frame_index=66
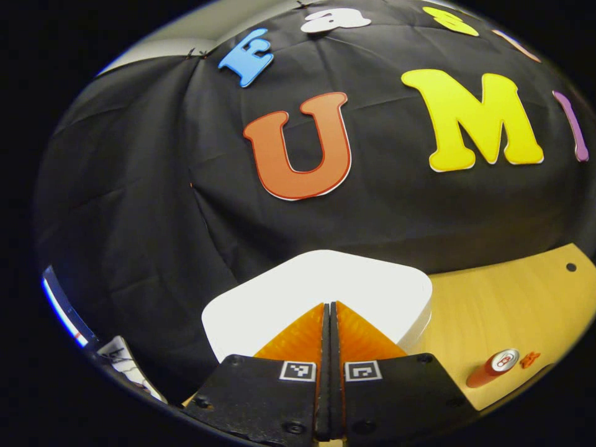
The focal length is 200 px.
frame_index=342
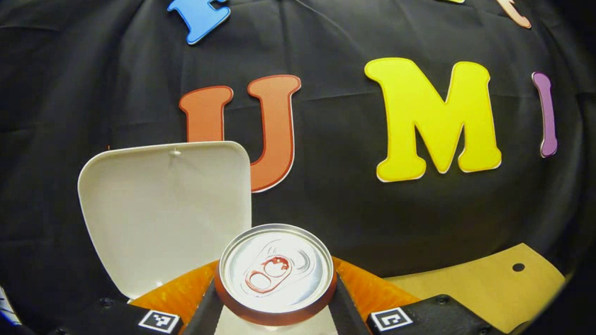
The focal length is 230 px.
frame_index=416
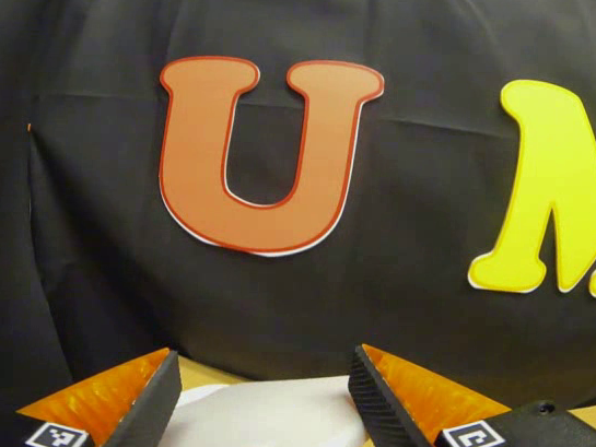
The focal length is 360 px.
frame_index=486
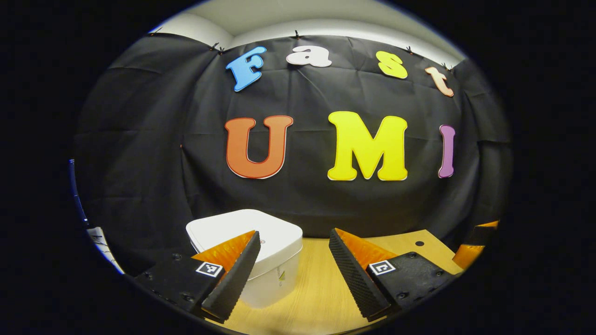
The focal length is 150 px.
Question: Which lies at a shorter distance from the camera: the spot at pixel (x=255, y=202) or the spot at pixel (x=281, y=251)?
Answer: spot at pixel (x=281, y=251)

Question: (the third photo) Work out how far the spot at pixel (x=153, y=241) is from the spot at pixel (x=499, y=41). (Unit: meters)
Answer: 0.575

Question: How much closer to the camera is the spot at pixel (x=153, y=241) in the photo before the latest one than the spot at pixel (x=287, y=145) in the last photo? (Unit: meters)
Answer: 0.085

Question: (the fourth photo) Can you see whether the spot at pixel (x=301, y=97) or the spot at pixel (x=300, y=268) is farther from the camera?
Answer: spot at pixel (x=301, y=97)

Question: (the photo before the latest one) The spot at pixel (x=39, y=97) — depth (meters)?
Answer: 0.462

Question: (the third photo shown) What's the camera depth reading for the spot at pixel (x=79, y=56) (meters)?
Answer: 0.441

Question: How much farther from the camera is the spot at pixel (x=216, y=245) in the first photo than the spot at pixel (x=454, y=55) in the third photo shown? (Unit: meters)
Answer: 0.323

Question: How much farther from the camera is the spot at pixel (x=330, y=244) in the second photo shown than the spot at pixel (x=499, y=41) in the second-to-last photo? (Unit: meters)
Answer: 0.147

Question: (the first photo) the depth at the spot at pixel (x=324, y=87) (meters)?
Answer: 0.390

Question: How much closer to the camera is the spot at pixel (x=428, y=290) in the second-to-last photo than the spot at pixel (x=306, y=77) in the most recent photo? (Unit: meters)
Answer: 0.136

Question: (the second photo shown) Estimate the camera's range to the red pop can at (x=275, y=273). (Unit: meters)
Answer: 0.111

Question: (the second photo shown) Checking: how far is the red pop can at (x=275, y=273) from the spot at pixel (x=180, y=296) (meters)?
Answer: 0.054

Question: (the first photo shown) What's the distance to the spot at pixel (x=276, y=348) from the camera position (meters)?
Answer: 0.084

